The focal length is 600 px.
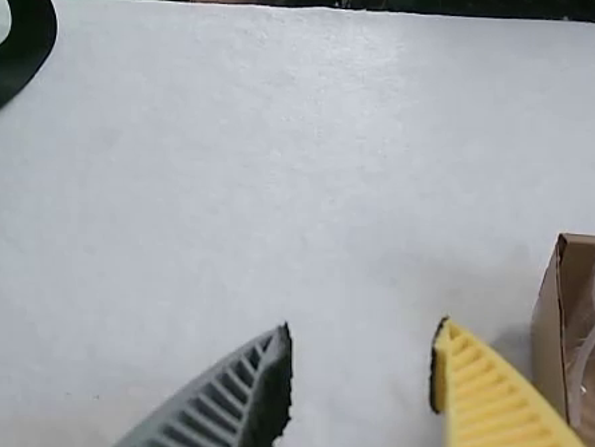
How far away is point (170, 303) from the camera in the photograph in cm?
28.8

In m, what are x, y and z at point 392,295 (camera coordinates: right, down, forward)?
(0.045, 0.034, 0.282)

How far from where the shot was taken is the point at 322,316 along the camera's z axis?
0.906ft

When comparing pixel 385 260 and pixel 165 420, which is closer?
pixel 165 420

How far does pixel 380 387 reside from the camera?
0.818ft

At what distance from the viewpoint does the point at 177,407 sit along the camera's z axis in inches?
3.95

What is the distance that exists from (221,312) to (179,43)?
251 mm

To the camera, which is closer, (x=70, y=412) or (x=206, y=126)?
(x=70, y=412)

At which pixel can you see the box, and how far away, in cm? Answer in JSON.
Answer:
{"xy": [551, 305], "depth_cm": 21.6}

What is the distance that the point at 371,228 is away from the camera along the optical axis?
0.313m

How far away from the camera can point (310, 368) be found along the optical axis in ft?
0.846

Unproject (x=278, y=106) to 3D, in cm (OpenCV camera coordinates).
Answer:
(-1.2, -7.6, 39.3)

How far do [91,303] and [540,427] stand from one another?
0.781 ft

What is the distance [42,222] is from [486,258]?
23.3 centimetres

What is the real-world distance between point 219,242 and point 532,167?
0.592 ft

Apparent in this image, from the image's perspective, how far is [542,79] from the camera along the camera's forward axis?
396 mm

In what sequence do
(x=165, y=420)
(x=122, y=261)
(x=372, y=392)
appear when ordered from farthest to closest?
(x=122, y=261), (x=372, y=392), (x=165, y=420)

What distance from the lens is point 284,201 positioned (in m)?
0.331
